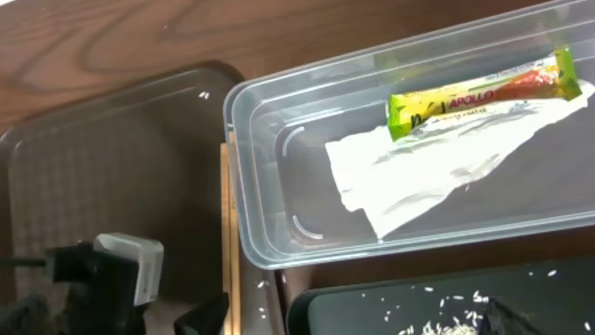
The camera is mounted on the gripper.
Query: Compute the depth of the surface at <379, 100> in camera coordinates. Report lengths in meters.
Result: 0.377
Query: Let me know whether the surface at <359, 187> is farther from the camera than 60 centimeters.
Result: no
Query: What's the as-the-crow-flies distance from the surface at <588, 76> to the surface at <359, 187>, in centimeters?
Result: 19.4
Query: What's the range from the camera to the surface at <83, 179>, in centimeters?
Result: 43.6
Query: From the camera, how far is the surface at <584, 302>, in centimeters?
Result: 33.4
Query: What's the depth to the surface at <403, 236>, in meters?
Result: 0.362
